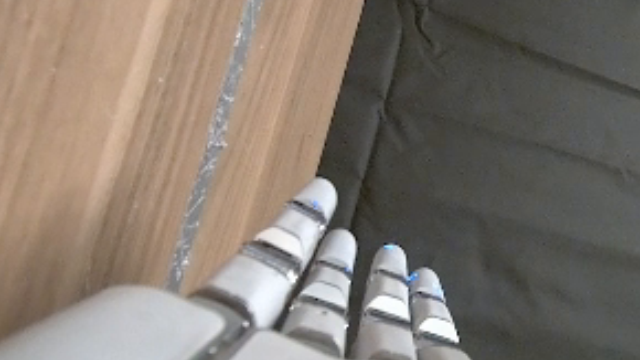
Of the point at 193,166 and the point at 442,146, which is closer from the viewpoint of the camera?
the point at 193,166

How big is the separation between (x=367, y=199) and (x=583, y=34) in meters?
0.304

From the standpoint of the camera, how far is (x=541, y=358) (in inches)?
18.91

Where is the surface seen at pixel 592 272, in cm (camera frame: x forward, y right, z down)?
(48.4, 29.8, 9.2)

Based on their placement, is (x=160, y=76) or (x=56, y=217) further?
(x=160, y=76)

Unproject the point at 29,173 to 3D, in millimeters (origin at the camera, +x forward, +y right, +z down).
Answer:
(185, -83, 0)

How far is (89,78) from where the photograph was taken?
20.1 centimetres

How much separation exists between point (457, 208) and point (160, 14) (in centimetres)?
37.0

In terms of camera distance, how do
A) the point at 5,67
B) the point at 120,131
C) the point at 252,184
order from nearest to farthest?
1. the point at 5,67
2. the point at 120,131
3. the point at 252,184

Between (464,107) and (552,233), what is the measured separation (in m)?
0.163

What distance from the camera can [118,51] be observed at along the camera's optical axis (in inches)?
8.30

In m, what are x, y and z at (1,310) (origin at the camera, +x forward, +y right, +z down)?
(0.187, -0.094, 0.039)

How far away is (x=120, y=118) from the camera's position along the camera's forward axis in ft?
0.729

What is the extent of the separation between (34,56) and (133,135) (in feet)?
0.188

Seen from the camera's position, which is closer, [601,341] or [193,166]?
[193,166]

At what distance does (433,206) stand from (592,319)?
0.698 feet

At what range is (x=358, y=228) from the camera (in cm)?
54.1

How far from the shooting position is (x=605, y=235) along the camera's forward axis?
1.601 feet

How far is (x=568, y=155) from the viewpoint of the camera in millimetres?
510

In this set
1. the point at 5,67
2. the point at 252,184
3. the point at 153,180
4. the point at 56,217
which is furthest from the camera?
the point at 252,184

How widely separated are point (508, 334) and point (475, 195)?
5.76 inches

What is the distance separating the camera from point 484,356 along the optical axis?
49.2 centimetres

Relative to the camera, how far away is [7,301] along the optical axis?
189 millimetres
